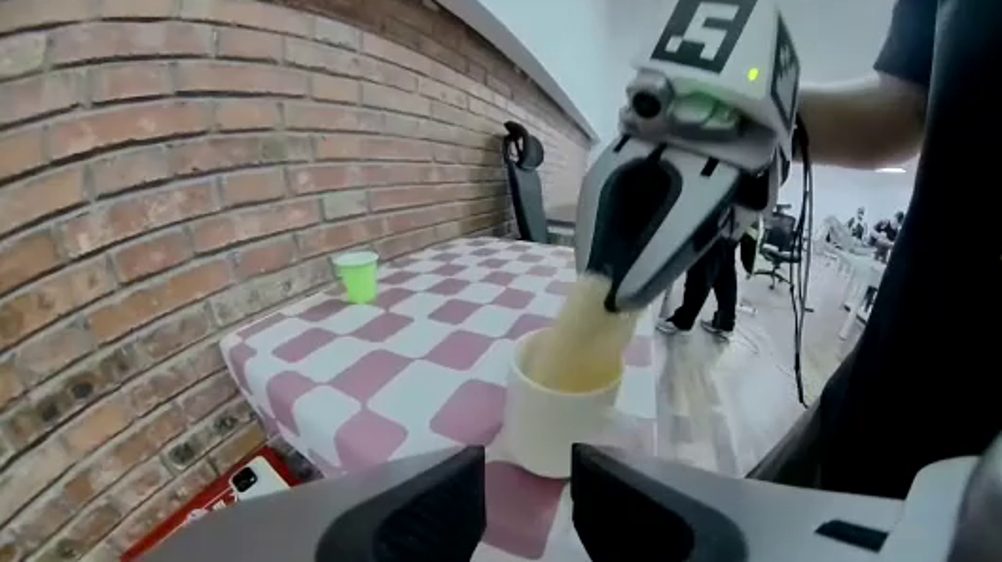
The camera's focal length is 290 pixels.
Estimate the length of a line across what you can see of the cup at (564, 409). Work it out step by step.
Actual span ≈ 7.4 cm
Endpoints: (505, 393), (608, 421)
Apparent span = √((608 - 505)² + (421 - 393)²) = 107 px
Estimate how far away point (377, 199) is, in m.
0.607
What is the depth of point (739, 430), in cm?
119.0
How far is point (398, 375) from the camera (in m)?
0.311
